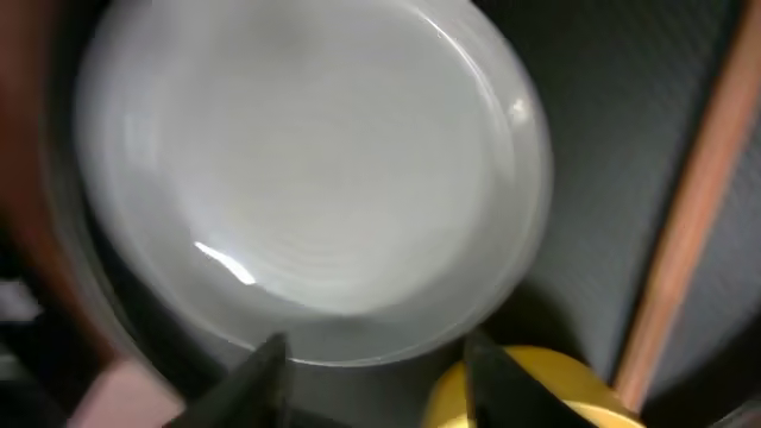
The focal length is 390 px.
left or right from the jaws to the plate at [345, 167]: left
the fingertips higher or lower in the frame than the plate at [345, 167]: lower
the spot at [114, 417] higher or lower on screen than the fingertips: lower
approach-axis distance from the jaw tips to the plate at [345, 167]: 9 centimetres
